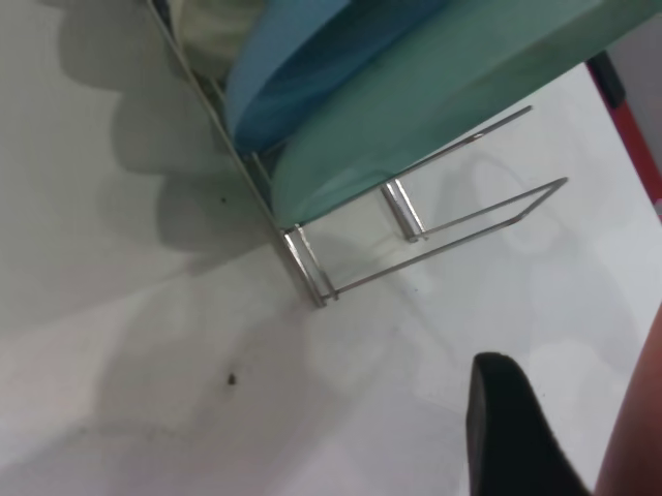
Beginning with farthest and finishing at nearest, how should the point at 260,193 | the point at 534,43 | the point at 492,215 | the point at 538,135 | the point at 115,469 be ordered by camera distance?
the point at 538,135 > the point at 492,215 > the point at 260,193 > the point at 115,469 > the point at 534,43

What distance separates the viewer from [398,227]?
35.9 centimetres

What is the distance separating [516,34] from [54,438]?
188 millimetres

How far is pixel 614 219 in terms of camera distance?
1.894 ft

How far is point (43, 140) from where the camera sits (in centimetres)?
23.4

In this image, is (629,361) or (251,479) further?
(629,361)

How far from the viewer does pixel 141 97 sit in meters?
0.27

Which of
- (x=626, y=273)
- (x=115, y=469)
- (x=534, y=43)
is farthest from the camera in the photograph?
(x=626, y=273)

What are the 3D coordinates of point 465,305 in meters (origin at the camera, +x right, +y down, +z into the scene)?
(0.078, 0.031, 0.387)

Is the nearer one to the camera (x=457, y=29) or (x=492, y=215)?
(x=457, y=29)

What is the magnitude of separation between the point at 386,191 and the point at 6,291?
0.663 feet

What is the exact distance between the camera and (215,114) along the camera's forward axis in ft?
0.94

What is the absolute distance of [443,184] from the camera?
1.323 ft

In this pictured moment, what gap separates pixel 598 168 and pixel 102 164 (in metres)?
0.47

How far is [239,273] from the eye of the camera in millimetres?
278

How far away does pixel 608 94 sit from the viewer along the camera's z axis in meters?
1.19

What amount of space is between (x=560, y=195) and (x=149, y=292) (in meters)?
0.37

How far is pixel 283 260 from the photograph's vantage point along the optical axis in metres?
0.30

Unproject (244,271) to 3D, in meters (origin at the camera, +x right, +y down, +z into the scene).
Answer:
(-0.041, 0.007, 0.280)

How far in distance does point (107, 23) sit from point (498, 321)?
27.9 cm

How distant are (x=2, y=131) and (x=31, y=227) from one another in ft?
0.12

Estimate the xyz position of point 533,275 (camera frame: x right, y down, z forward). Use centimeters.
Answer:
(13.8, 1.4, 45.0)

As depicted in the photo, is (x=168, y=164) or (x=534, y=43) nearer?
(x=534, y=43)
